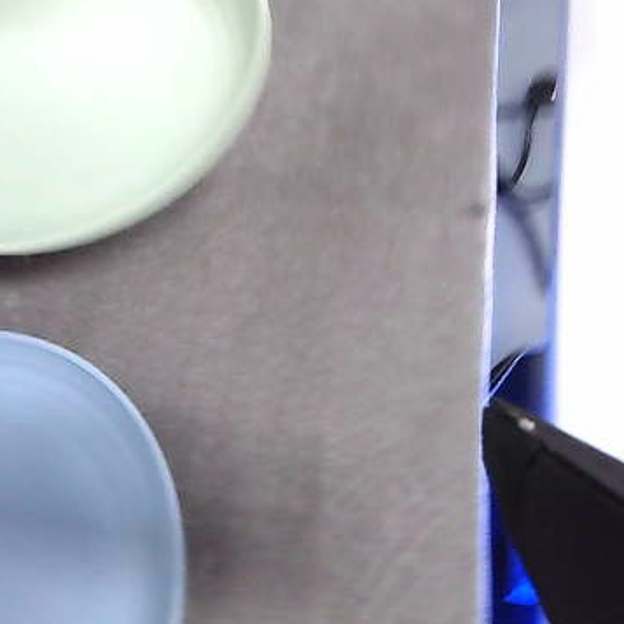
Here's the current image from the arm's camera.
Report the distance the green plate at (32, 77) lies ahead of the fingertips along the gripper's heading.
326 mm

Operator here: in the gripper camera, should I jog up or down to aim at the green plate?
up

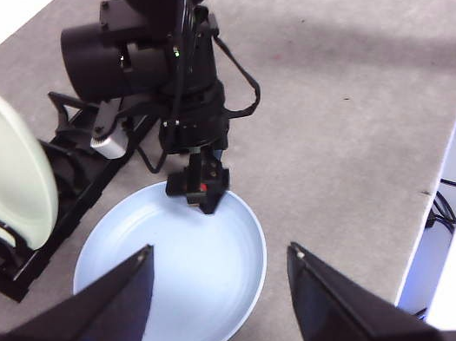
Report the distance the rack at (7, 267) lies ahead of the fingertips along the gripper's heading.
261 mm

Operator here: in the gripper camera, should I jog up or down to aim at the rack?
down

